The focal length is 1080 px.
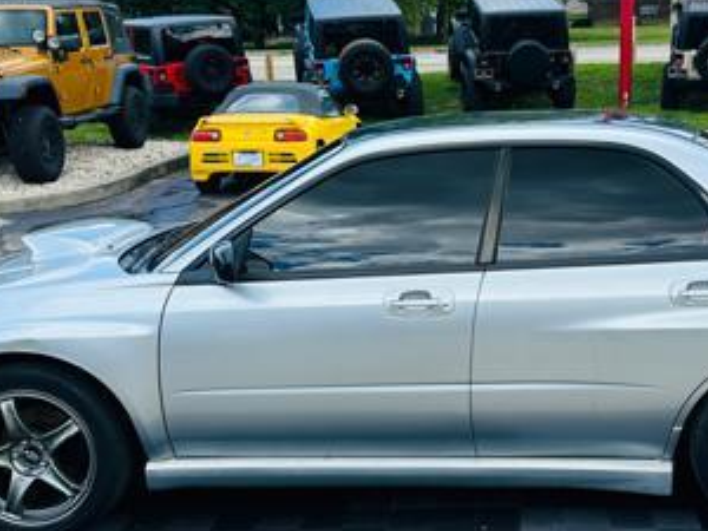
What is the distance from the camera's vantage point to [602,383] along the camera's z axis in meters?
3.67

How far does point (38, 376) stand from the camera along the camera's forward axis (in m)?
4.00

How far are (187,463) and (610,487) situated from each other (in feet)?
5.02

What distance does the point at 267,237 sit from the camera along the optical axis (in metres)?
3.95

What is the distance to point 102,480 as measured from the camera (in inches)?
159

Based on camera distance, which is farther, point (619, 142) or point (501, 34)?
point (501, 34)

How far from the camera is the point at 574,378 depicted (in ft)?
12.1

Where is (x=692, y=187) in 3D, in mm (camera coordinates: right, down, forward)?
(1217, -280, 3767)

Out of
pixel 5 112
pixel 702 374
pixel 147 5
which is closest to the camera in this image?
pixel 702 374

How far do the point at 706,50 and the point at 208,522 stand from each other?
56.2ft

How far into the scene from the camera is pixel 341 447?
3.91 meters

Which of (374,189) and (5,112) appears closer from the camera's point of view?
(374,189)

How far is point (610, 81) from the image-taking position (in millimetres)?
23692

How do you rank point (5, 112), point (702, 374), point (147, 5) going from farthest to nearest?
point (147, 5), point (5, 112), point (702, 374)

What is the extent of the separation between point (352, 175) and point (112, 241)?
4.29ft

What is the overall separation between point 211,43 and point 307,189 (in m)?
17.0

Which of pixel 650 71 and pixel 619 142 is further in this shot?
pixel 650 71

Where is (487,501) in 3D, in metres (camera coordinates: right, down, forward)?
(0.54, 0.95, 4.28)

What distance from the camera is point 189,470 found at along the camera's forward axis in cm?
398

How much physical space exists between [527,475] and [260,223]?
1.32 metres

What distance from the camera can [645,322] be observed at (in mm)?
3617

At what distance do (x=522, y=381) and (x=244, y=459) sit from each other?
1061 millimetres

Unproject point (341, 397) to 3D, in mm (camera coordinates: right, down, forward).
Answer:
(-42, 468, 3830)
